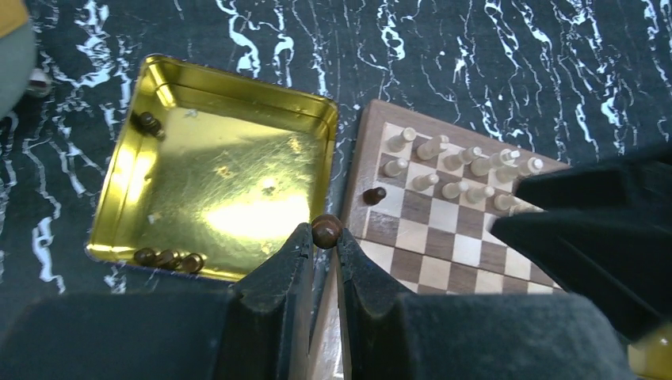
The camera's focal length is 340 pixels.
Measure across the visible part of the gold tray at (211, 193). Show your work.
True span ~ 17.8 cm
Edges: (113, 153), (323, 206)
Apparent span = sqrt((323 - 113)**2 + (206 - 153)**2) = 217 px
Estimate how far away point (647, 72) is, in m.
0.488
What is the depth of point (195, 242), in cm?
30.2
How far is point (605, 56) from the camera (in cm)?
47.4
